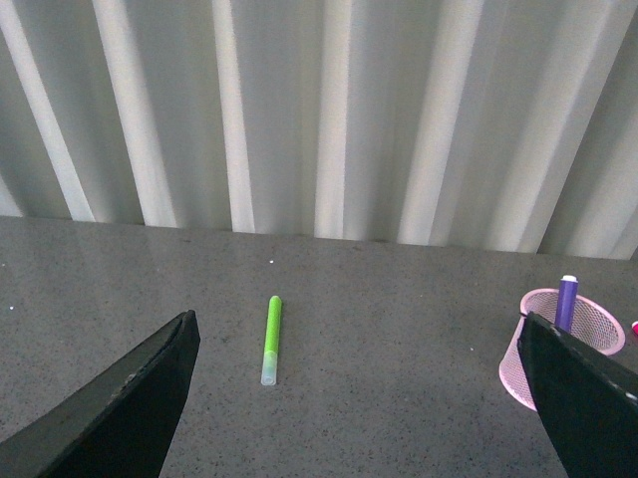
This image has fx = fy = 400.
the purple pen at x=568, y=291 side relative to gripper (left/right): right
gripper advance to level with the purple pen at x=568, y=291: 24.4 cm
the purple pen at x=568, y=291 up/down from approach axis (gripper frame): 17.1 cm down
